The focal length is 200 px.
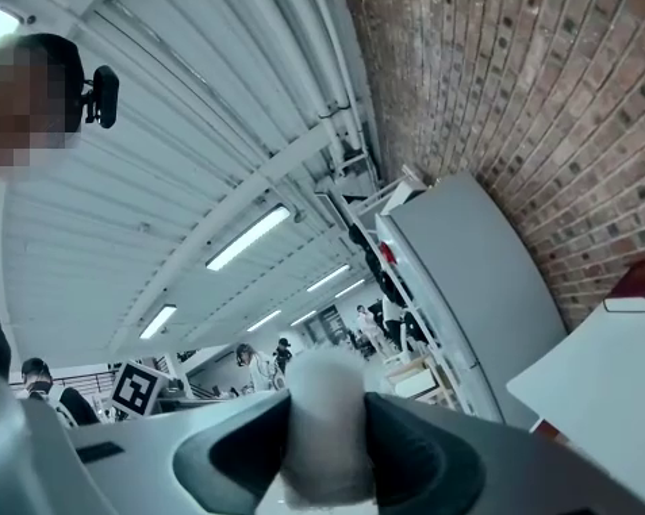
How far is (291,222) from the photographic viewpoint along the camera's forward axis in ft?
10.05

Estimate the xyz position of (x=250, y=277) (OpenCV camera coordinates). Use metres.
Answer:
(-1.353, 0.359, 3.711)

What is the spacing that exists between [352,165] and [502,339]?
83.20 inches

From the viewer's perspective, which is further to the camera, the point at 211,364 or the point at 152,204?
the point at 211,364

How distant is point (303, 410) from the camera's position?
0.07 meters

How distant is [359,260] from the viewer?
4.04m

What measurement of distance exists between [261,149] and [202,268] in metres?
1.91

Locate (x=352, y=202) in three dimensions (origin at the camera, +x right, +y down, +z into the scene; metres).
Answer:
(0.337, -0.644, 2.327)

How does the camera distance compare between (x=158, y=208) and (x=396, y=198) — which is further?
(x=158, y=208)

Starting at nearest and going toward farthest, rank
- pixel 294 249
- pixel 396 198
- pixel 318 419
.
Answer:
pixel 318 419
pixel 396 198
pixel 294 249

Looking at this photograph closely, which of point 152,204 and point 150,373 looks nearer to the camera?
point 150,373

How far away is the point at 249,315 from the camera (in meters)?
4.24

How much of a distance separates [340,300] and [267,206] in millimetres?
2526

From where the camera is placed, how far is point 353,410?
76 millimetres

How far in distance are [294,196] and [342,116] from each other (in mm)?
1222

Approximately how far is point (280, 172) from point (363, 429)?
219.6 centimetres

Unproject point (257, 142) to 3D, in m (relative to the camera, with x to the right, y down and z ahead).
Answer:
(-0.620, -1.119, 1.845)

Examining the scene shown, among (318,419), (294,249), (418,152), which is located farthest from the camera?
(294,249)

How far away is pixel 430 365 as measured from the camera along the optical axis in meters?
1.21

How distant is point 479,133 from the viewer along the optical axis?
2.448ft

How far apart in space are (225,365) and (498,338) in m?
4.74

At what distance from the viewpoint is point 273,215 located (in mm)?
2161

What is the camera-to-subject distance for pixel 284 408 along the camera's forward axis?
7.6 cm
